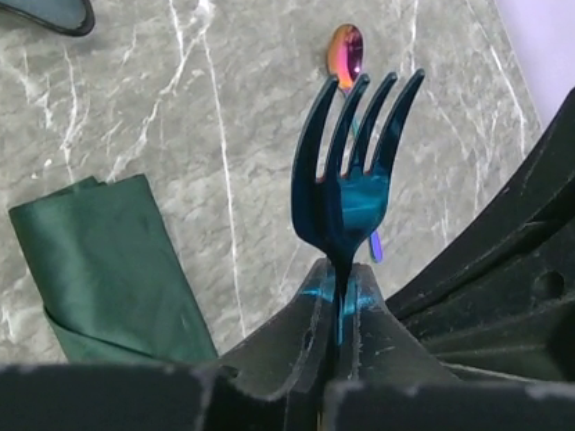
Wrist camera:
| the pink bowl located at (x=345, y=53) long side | 5.6 cm |
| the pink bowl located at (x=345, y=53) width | 3.2 cm |
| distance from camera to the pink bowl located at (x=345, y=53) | 46.5 cm |
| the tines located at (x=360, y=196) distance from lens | 13.0 cm |
